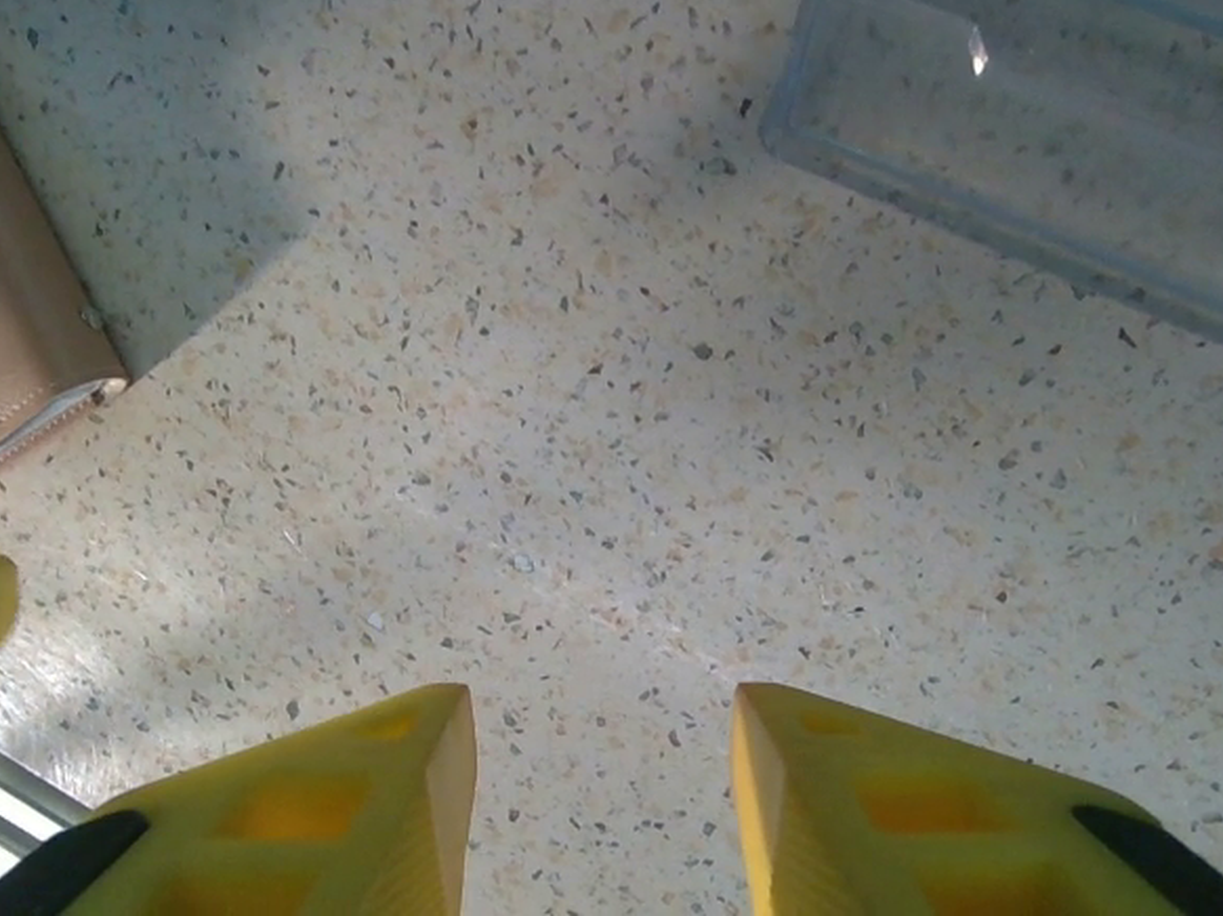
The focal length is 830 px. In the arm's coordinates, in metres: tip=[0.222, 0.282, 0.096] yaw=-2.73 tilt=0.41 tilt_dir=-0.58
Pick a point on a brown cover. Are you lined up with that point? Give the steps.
Brown cover: pixel (13, 358)
Where the gripper would land: (692, 535)
Offset right in the image ≈ -0.150 m
Offset up in the image ≈ 0.039 m
Image right, in the arm's axes = (cos(yaw), sin(yaw)) = (cos(-2.73), sin(-2.73)) = (-0.916, -0.400)
Image up, in the arm's axes = (-sin(yaw), cos(yaw)) = (0.400, -0.916)
Move = offset right × image right + offset up × image up = -0.150 × (-0.916, -0.400) + 0.039 × (0.400, -0.916) = (0.153, 0.024) m
Target = tip + move = (0.222, 0.282) + (0.153, 0.024) = (0.375, 0.306) m
Distance to move = √(0.153² + 0.024²) = 0.155 m
Lined up (within 0.02 m)? 0.155 ≥ 0.02, so no
